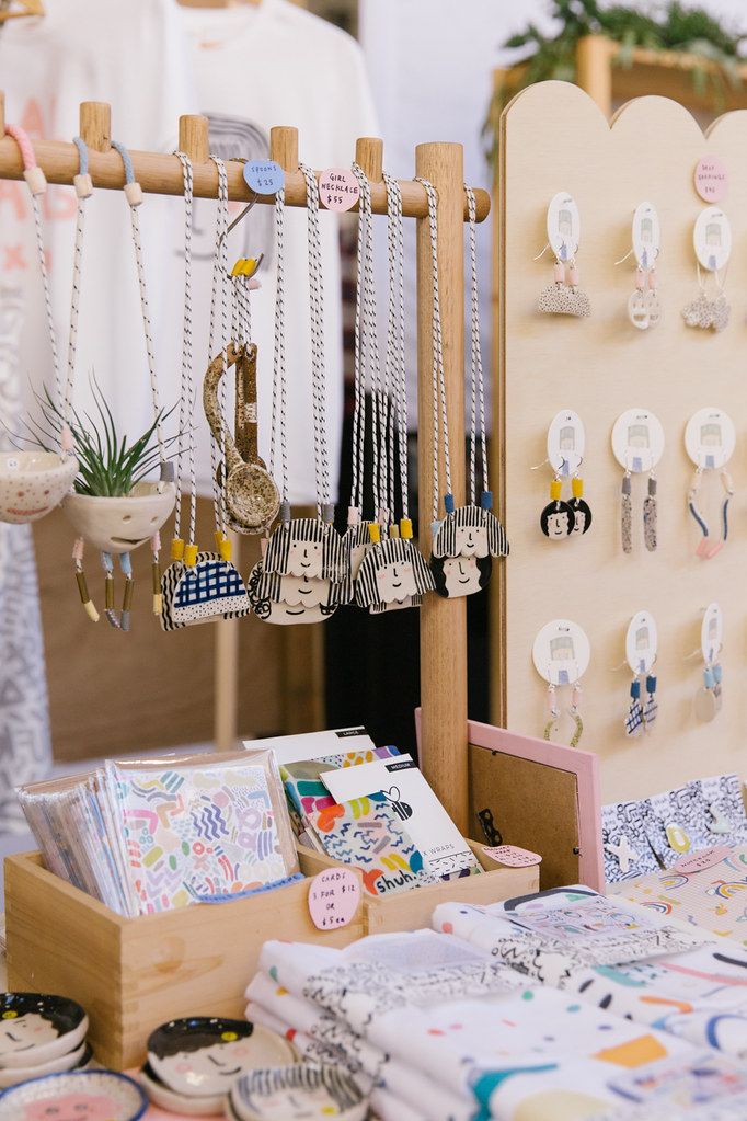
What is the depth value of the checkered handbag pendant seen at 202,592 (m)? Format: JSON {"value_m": 1.49}
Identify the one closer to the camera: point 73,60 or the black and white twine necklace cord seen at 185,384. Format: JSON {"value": "black and white twine necklace cord seen at 185,384"}
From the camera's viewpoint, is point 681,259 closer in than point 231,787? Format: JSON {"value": false}
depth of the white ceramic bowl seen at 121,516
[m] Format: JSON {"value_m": 1.44}
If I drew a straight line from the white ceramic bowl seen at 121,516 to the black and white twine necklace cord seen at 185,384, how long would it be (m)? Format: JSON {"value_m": 0.13}
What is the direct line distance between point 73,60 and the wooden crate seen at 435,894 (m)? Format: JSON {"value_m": 1.14}
